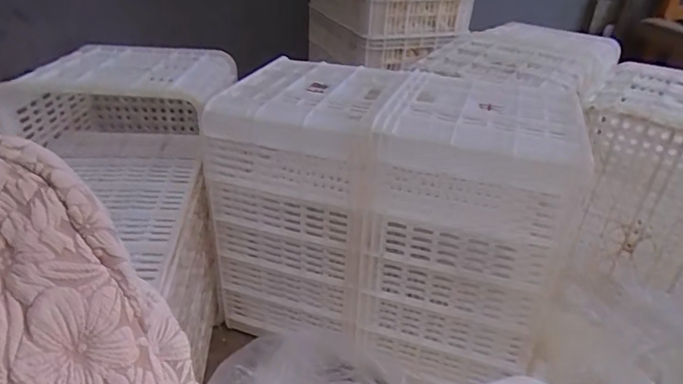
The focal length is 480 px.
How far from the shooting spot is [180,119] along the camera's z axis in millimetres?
1049

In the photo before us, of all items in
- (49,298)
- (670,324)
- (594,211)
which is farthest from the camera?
(594,211)

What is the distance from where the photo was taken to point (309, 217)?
777 mm

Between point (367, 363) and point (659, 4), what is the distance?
69.78 inches

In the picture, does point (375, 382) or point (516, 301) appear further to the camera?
point (375, 382)

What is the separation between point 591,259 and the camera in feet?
3.055

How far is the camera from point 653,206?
835 millimetres

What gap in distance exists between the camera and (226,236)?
85.2 centimetres

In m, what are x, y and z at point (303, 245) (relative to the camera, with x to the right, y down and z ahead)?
(-0.064, 0.090, 0.808)

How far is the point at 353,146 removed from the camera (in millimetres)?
720

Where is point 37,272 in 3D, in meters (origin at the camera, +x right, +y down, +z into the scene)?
(-0.097, 0.026, 0.153)

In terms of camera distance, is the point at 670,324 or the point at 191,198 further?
the point at 191,198

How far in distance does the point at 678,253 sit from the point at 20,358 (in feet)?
3.199

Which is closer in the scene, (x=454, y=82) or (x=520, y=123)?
(x=520, y=123)

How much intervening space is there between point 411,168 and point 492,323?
281 mm

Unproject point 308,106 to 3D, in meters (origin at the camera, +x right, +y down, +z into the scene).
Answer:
(-0.056, -0.144, 0.810)

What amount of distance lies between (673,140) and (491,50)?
48.8 centimetres

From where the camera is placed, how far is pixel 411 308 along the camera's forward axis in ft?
2.549

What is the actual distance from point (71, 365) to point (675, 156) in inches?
35.44

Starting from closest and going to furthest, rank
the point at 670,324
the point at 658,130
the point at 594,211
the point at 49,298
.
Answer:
the point at 49,298
the point at 670,324
the point at 658,130
the point at 594,211

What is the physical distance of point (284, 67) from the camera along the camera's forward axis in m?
0.940

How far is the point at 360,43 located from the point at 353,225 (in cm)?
78.6

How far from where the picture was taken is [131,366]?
0.521 feet
